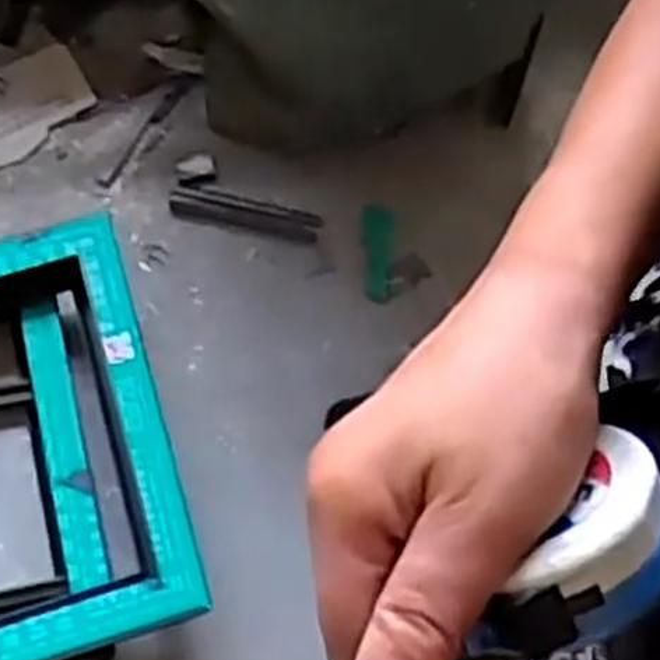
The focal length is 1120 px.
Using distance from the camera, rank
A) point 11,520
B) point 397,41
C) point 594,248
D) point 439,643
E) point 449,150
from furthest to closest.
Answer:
point 449,150, point 11,520, point 397,41, point 594,248, point 439,643

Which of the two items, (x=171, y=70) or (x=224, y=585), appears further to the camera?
(x=171, y=70)

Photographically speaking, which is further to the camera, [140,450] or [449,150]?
[449,150]

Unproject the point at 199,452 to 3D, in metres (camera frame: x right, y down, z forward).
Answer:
(-0.166, 0.153, 1.452)

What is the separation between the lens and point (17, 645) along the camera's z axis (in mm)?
1249

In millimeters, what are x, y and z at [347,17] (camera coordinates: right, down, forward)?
(19, -343, 1197)

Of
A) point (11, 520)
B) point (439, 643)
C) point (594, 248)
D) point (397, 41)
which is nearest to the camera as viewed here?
point (439, 643)

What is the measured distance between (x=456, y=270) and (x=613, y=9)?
1.413 ft

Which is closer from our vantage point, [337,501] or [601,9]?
[337,501]

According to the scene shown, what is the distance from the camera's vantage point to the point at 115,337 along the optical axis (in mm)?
1361

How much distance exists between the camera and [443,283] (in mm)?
1506

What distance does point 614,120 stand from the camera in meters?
0.35

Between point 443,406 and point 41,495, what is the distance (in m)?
1.20

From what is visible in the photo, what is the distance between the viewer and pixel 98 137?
1574 millimetres

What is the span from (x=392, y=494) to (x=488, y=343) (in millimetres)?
49

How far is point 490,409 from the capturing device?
28.9cm

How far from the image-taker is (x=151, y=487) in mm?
1317

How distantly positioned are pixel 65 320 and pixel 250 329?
0.803ft

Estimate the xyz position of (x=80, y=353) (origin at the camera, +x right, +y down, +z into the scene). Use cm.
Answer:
(-33.1, 2.9, 149.6)

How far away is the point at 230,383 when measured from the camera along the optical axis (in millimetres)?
1472

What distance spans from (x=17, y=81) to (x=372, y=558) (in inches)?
57.73

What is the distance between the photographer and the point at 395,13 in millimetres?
1196

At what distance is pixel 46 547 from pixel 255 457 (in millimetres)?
274
